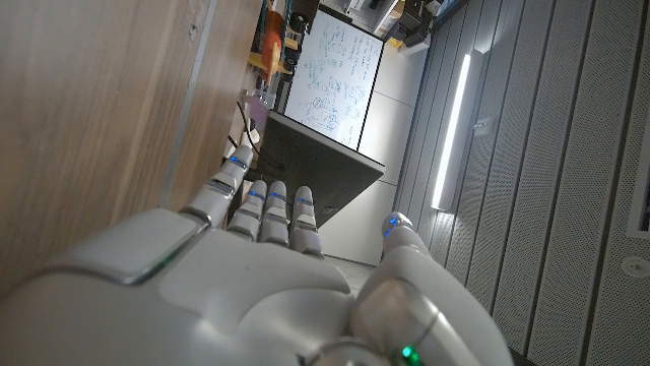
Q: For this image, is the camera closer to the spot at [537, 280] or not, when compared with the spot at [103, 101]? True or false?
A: false
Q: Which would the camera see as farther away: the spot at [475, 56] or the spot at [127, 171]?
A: The spot at [475, 56] is further.
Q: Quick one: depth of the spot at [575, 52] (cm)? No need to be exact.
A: It's roughly 120 cm from the lens.
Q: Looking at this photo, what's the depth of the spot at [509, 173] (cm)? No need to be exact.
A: It's 140 cm away.
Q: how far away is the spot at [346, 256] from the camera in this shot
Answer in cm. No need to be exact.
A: The spot at [346, 256] sits about 244 cm away.
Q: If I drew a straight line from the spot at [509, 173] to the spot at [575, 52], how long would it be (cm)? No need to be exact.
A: My estimate is 64 cm.
